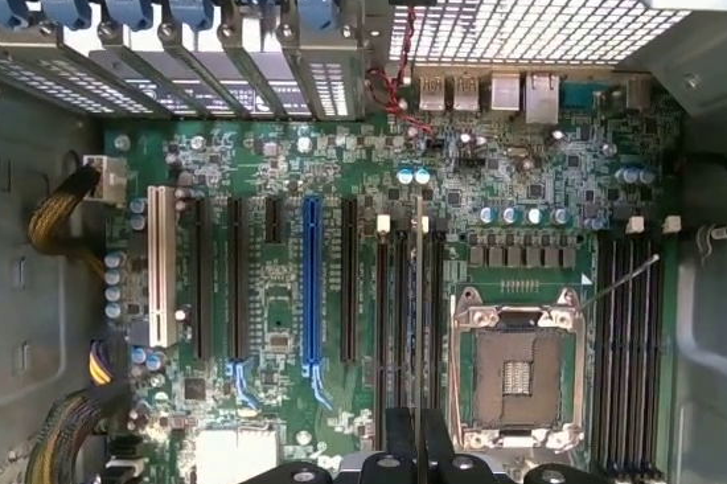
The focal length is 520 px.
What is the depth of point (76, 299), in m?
0.272
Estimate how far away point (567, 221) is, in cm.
28.4
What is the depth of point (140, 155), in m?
0.286
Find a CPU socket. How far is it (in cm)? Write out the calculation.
Position in the image: (517, 372)
Endpoints: (515, 445), (518, 305)
Apparent size = sqrt((518 - 515)^2 + (445 - 305)^2) = 140 px
Real size: about 8.0 cm
Distance = focal length * real size / apparent size = 520 * 8.0 / 140 = 29.7 cm
